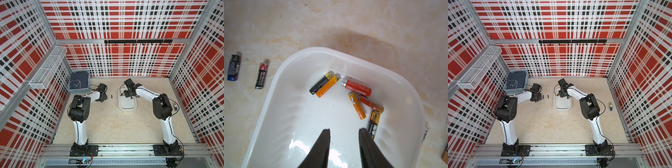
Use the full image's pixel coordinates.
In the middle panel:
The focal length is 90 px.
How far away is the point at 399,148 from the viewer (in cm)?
11.0

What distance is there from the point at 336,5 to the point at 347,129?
20.8 cm

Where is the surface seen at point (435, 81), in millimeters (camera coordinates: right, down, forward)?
(174, -5, 150)

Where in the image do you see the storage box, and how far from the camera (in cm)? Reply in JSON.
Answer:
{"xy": [289, 81], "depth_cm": 12.0}

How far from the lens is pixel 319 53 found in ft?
0.35

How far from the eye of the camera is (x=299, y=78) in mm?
135

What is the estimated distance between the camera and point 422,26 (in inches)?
6.15

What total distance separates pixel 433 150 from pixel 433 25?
0.20 meters

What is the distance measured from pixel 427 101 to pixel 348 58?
0.527 ft

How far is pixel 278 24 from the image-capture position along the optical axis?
181mm

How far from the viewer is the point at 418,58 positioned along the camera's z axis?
155mm

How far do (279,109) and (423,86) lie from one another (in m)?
0.22

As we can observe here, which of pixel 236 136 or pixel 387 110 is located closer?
pixel 387 110

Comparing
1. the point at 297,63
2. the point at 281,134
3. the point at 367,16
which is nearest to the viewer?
the point at 297,63

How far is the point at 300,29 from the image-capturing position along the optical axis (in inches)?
6.95

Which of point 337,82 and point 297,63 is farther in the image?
point 337,82

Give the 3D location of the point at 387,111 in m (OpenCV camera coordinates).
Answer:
(0.088, 0.043, 0.154)

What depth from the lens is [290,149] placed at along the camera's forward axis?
0.17 meters
